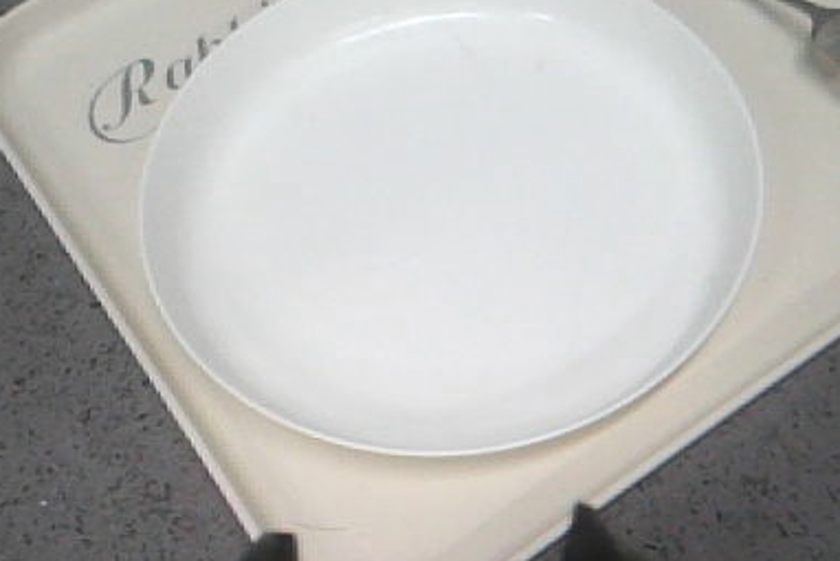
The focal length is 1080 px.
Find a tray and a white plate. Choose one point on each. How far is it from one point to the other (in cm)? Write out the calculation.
Tray: at (405, 537), depth ≈ 28.8 cm
White plate: at (449, 212), depth ≈ 33.7 cm
Offset in the image plane ≈ 9.5 cm
Depth offset = 33.7 - 28.8 = 4.9 cm
Distance = sqrt(offset in the image plane^2 + depth offset^2) = sqrt(9.5^2 + 4.9^2) = 10.7 cm
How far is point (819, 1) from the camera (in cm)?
36.8
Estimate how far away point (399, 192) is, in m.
0.342
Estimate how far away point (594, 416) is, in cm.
28.8
